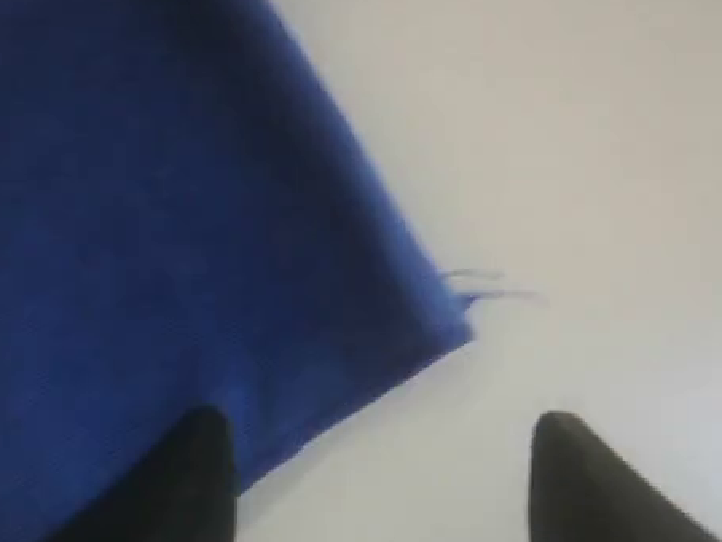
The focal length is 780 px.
Estimate the distance between the camera and the spot at (590, 453). Reply in plain English.

The z-distance from the camera to the spot at (590, 453) is 4.0 inches.

Determine the distance from the spot at (113, 99) to the pale wisp @ (488, 294). Reply in plain English.

The distance from the spot at (113, 99) to the pale wisp @ (488, 294) is 4.8 inches.

Order the pale wisp @ (488, 294) and the cloth @ (112, 153) by distance to the camera: which is closest? Reply in plain English.

Measured from the camera, the closer of the pale wisp @ (488, 294) and the cloth @ (112, 153) is the cloth.

How far from the camera would you say the spot at (616, 408) is? Reply in plain English.

The spot at (616, 408) lies at roughly 9.8 inches from the camera.

Is the spot at (35, 424) nearer to the camera than the spot at (588, 56), or the other way round? Reply in plain English.

Comparing the spot at (588, 56) and the spot at (35, 424), the smaller distance from the camera belongs to the spot at (35, 424).

Can you estimate how far the cloth @ (112, 153) is from the spot at (590, 453)? Reply in plain English.

A string stretched from the spot at (590, 453) to the cloth @ (112, 153) would measure 6.0 inches.

From the camera's point of view, which is nearer: the spot at (113, 99) or the spot at (654, 106)? Reply in plain English.

Comparing how far the spot at (113, 99) and the spot at (654, 106) are from the camera, the nearer is the spot at (113, 99).

